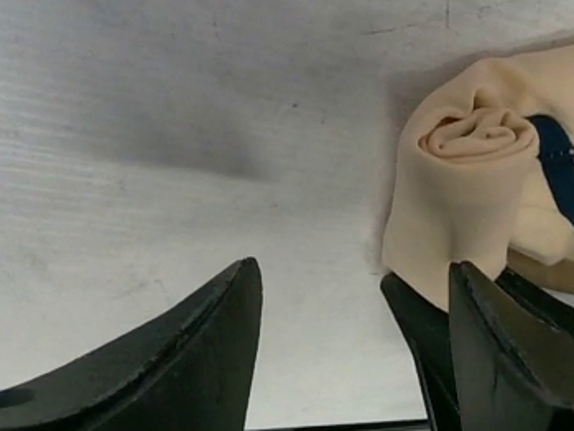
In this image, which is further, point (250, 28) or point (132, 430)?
point (250, 28)

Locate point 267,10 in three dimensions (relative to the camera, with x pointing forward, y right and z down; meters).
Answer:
(0.131, -0.004, -0.041)

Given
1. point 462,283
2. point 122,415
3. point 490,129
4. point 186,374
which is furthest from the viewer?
point 490,129

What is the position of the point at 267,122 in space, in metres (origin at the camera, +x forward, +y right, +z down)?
(0.155, -0.004, -0.022)

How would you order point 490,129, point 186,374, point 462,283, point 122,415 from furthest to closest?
point 490,129 > point 462,283 > point 186,374 > point 122,415

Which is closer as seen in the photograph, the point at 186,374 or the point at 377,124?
the point at 186,374

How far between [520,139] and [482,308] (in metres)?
0.057

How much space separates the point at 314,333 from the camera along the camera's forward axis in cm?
23.9

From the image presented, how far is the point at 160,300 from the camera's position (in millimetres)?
205

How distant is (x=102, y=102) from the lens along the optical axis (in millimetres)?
143

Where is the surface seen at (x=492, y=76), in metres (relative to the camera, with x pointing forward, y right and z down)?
(0.150, 0.050, -0.034)

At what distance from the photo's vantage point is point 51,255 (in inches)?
7.06

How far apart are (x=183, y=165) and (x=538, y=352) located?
0.101 m

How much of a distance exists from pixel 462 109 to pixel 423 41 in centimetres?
2.0

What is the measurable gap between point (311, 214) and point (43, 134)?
7.3 cm

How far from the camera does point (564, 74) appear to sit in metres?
0.151

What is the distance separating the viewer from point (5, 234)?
16.9 cm

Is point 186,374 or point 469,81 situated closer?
point 186,374

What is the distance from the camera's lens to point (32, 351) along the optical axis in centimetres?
21.4

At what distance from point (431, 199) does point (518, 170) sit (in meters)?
0.022

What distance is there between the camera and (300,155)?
6.52 inches

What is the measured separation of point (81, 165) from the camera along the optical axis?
0.511 feet
